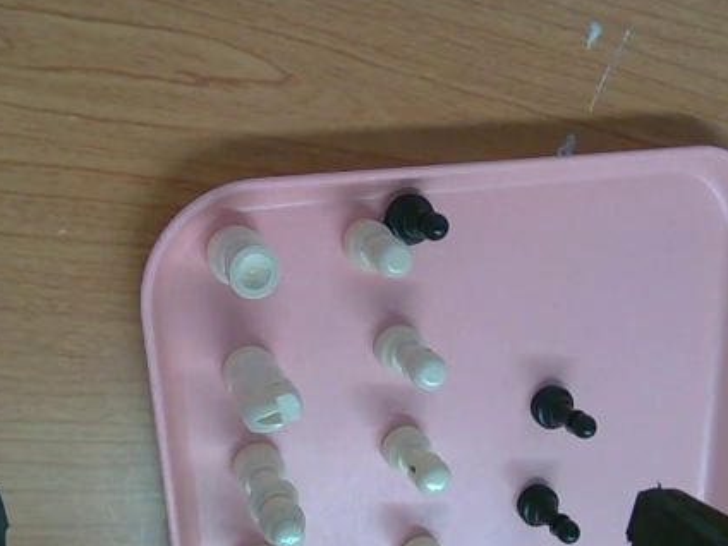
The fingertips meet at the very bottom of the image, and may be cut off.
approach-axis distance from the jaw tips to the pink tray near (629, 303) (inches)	5.8
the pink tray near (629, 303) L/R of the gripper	right
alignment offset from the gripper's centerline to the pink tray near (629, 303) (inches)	4.5 to the right, 1.4 down
